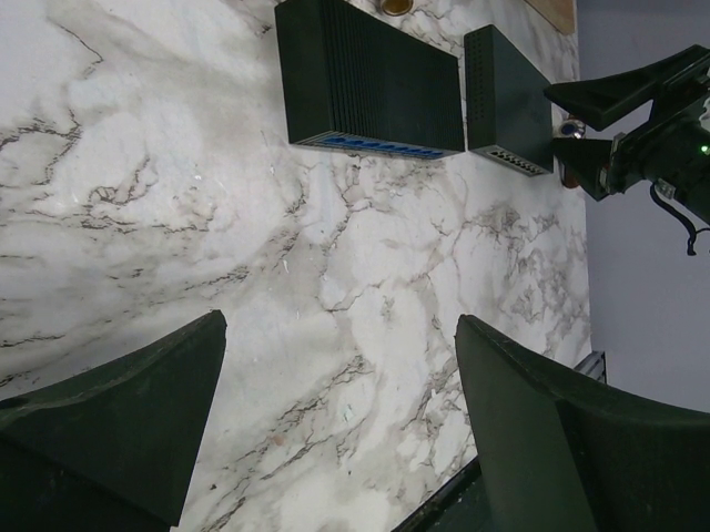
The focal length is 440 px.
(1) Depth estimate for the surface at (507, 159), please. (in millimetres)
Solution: 402 millimetres
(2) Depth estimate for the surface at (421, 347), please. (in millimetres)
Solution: 304 millimetres
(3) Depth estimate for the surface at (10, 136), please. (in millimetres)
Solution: 130 millimetres
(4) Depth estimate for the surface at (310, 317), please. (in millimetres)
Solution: 224 millimetres
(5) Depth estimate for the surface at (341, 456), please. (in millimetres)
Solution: 239 millimetres
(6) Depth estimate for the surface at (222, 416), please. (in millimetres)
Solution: 183 millimetres
